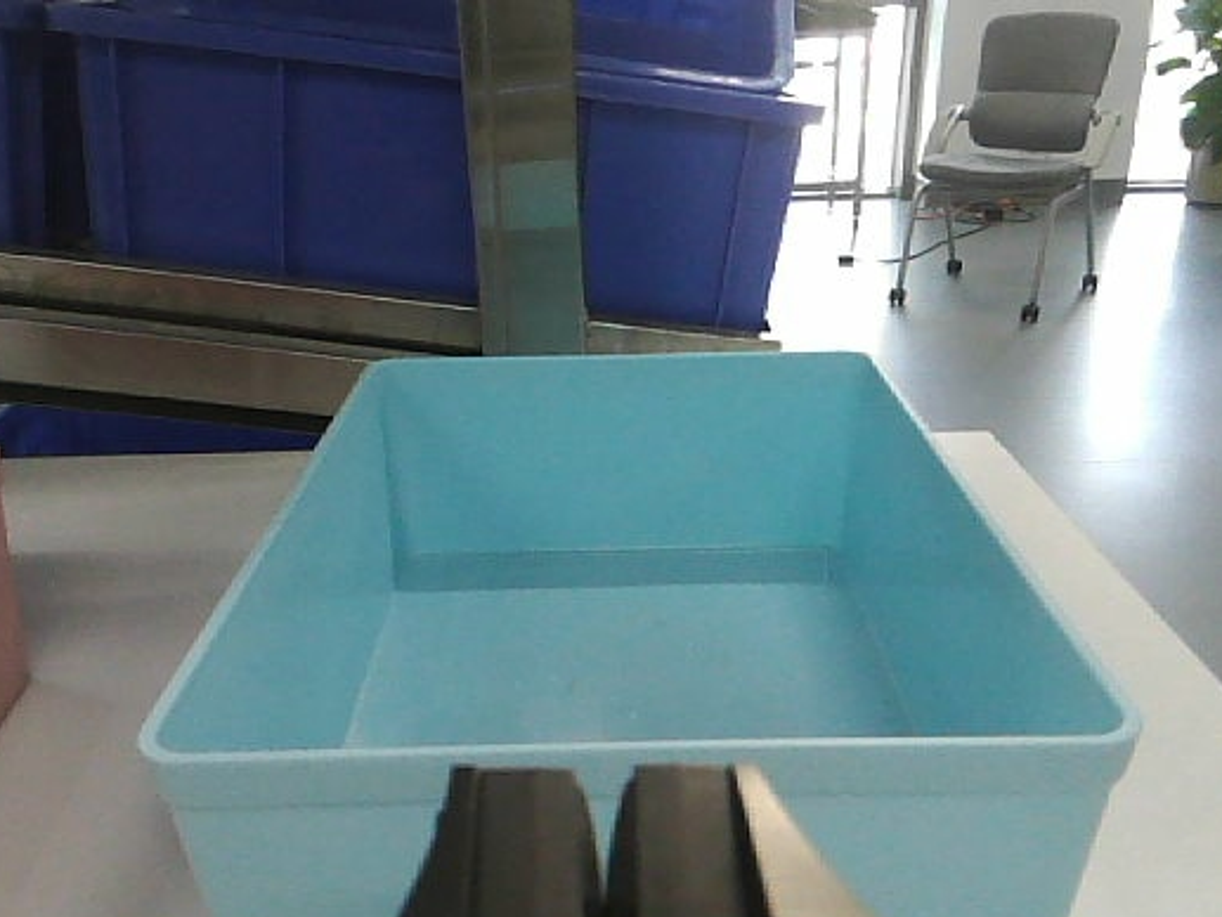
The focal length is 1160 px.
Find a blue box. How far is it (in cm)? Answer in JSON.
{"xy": [596, 568], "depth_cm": 58.1}
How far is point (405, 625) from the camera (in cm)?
53.8
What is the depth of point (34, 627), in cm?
54.6
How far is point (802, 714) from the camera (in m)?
0.47
